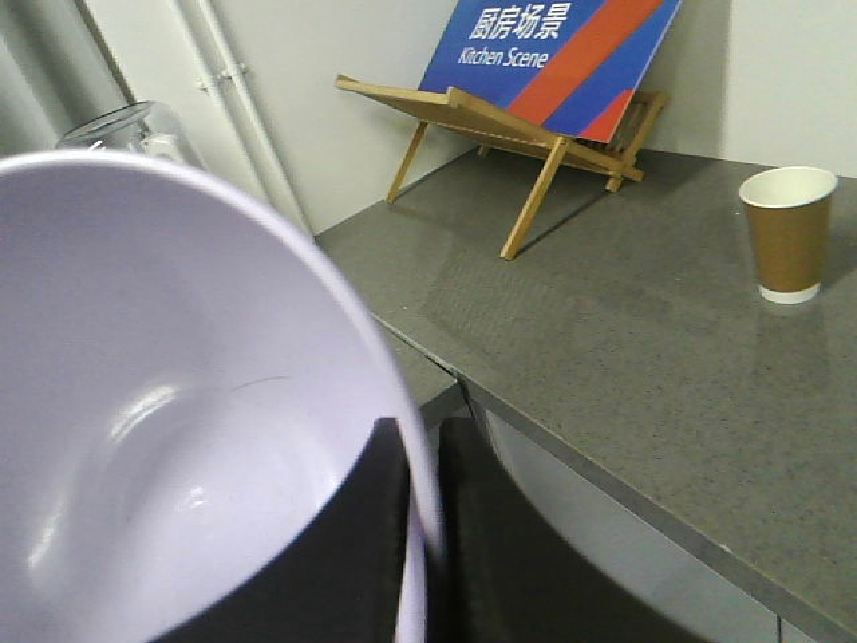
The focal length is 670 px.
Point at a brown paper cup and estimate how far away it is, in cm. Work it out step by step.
Position in the image: (786, 200)
Edges: (788, 168), (788, 303)
Size in the image = 303 - 168 = 135 px
Actual size: about 14.7 cm
Distance = focal length * actual size / size in the image = 670 * 14.7 / 135 = 73.0 cm
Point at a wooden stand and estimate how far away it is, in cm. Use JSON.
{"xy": [457, 110], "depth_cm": 91.9}
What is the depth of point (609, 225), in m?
1.012
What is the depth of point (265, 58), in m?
1.180
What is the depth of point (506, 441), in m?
0.819
